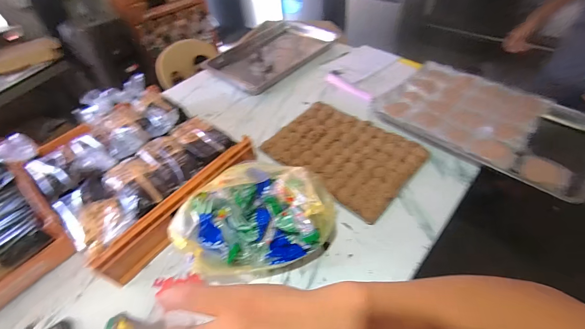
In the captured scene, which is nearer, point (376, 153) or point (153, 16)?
point (376, 153)

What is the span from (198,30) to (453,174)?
2116mm

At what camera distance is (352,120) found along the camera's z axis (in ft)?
3.029

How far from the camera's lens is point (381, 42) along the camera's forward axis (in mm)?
2224

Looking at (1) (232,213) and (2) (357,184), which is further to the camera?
(2) (357,184)

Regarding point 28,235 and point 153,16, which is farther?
point 153,16

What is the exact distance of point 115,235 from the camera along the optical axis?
1.915 feet

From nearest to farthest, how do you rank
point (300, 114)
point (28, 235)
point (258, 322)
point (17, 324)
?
point (258, 322)
point (17, 324)
point (28, 235)
point (300, 114)

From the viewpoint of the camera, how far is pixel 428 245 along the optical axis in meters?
0.617

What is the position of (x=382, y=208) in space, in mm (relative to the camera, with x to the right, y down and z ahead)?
(244, 119, 722)

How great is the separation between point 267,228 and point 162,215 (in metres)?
0.264

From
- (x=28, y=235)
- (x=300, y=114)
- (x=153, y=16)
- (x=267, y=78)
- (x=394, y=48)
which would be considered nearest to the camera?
(x=28, y=235)

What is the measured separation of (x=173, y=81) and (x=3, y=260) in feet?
3.351

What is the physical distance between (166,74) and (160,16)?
0.943 meters

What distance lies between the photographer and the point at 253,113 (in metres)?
1.048

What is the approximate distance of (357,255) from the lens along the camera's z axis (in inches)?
25.26

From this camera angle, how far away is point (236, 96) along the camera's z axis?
3.851 ft

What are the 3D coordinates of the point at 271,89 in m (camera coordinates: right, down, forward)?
(-0.095, -0.335, 1.187)

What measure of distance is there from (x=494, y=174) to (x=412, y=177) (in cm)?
51.1

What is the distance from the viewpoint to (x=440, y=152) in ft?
2.563

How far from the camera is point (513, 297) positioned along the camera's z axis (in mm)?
204

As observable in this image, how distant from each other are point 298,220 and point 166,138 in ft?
1.768

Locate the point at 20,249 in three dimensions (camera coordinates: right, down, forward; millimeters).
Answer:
(-685, 214, 671)
